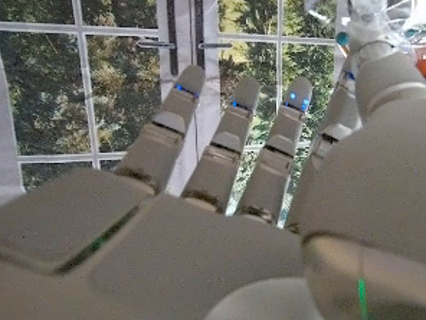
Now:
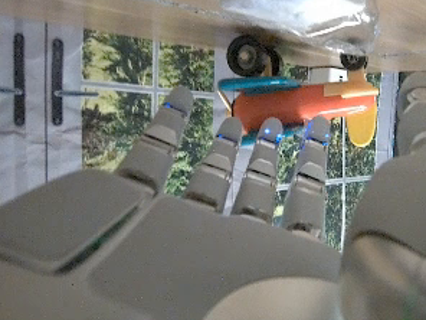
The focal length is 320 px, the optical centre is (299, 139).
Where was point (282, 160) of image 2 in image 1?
hidden
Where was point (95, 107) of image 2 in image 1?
[229, 57]
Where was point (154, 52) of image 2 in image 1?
[279, 0]
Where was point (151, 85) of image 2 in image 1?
[276, 34]
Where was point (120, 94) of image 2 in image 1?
[249, 44]
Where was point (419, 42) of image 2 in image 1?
out of view
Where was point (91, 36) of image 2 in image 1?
out of view
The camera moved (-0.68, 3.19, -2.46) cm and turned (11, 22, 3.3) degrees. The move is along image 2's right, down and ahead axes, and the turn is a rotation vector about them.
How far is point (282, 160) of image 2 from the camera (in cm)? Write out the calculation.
In image 1: hidden, so can't triangulate
Depth by eye ≈ 80.2 cm
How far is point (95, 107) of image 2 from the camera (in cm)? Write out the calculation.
In image 1: (229, 57)
Lens distortion: small, but non-square pixels can throw off triangulation
Depth by eye ≈ 54.3 cm
